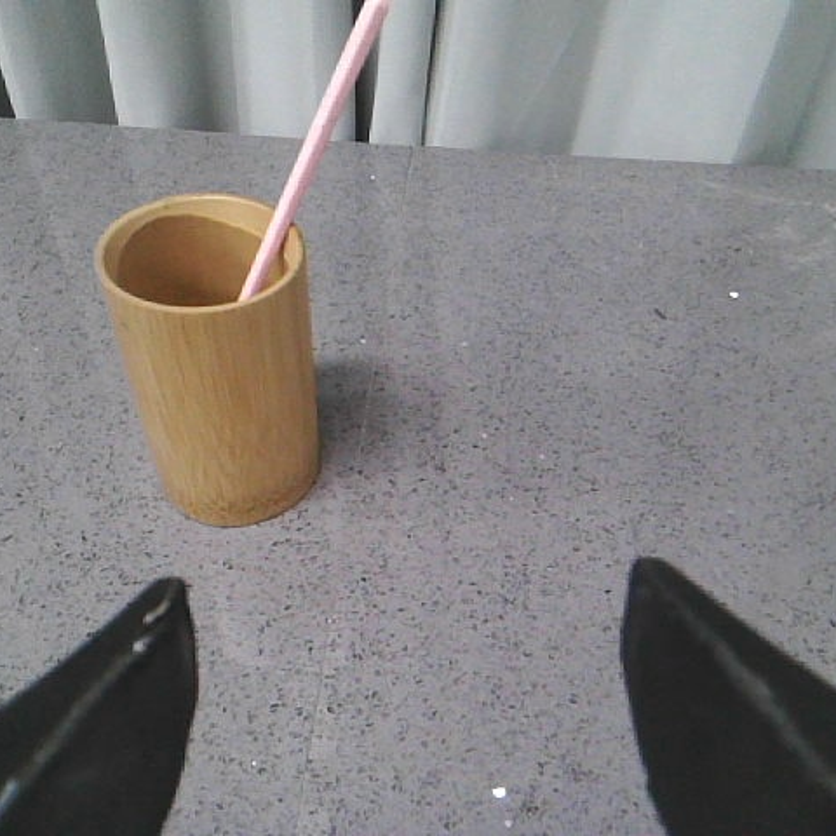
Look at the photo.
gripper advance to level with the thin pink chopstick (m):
0.24
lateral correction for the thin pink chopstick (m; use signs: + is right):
-0.03
